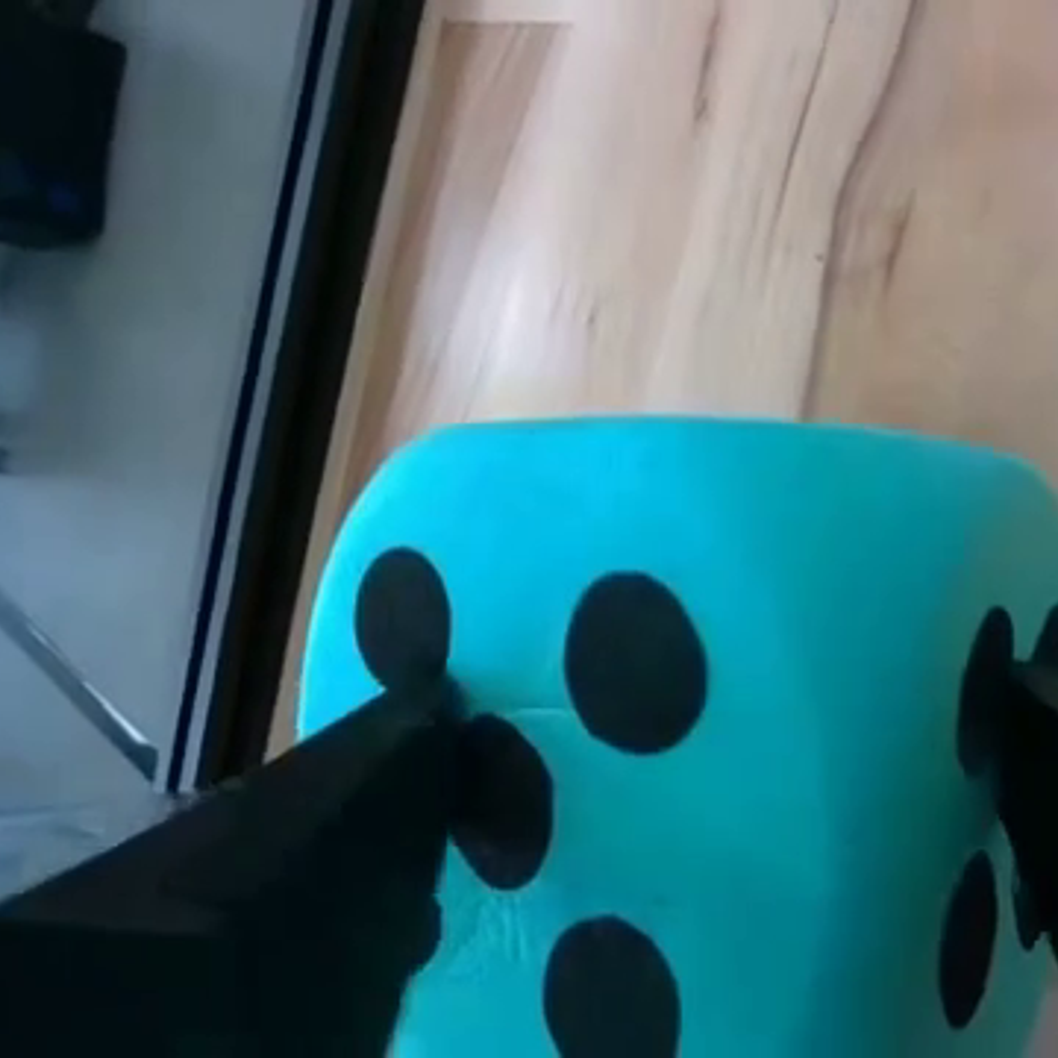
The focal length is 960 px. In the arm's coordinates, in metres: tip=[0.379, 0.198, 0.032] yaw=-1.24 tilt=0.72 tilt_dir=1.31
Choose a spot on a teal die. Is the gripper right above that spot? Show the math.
Teal die: pixel (695, 589)
Spot straight below the gripper: (730, 703)
Offset right in the image ~ 0.012 m (as if seen from straight overhead; perspective puts the point's pixel left of the landing spot)
Offset up in the image ~ 0.015 m
Image right, in the arm's axes = (cos(yaw), sin(yaw)) = (cos(-1.24), sin(-1.24)) = (0.325, -0.946)
Image up, in the arm's axes = (-sin(yaw), cos(yaw)) = (0.946, 0.325)
Move = offset right * image right + offset up * image up = 0.012 * (0.325, -0.946) + 0.015 * (0.946, 0.325) = (0.018, -0.006) m
Target = tip + move = (0.379, 0.198) + (0.018, -0.006) = (0.397, 0.192) m
Length of the move = sqrt(0.018**2 + (-0.006)**2) = 0.019 m
Lined up (within 0.02 m)? 0.019 < 0.02, so yes
